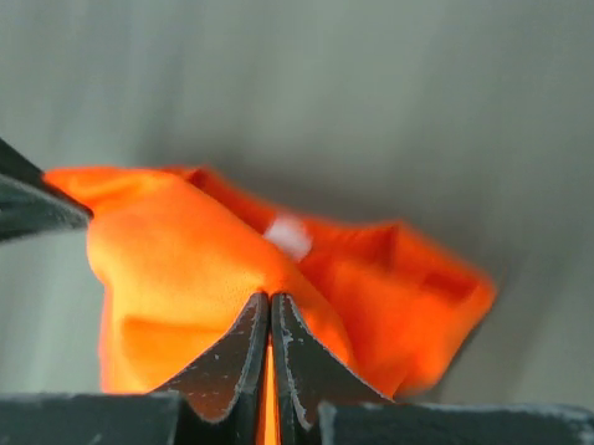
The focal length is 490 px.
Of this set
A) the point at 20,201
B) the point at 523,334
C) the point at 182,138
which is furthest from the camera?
the point at 182,138

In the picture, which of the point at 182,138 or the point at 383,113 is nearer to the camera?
the point at 383,113

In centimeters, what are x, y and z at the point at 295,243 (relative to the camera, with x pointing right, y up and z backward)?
(-0.1, -1.0, -23.9)

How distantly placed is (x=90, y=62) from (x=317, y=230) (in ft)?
0.867

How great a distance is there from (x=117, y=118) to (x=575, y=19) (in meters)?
0.299

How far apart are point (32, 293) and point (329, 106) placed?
351 mm

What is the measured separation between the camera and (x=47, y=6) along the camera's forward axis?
0.429 meters

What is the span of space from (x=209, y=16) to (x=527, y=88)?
198 millimetres

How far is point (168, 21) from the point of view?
0.331m

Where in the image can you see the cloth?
(184, 271)

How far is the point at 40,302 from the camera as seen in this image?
43.8 cm

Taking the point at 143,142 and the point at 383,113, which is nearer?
the point at 383,113

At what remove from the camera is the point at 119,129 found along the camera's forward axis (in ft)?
1.195

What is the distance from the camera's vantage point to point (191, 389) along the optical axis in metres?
0.076

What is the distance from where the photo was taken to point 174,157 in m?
0.326

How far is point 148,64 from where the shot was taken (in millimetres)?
344

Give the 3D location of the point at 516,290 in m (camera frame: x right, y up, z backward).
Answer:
(0.090, -0.028, -0.201)

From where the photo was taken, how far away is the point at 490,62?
0.682 feet
